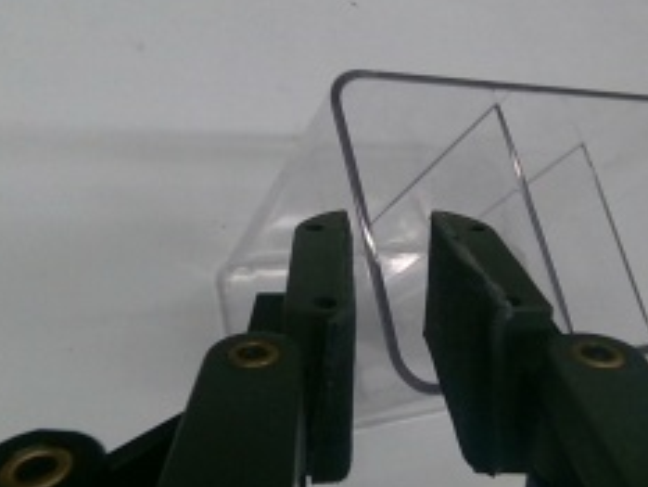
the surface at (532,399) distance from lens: 8 centimetres
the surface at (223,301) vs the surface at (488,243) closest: the surface at (488,243)
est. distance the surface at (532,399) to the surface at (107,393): 13 centimetres
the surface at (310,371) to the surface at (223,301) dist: 12 centimetres
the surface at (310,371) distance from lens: 8 centimetres
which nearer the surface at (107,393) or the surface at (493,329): the surface at (493,329)
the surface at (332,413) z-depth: 8 centimetres
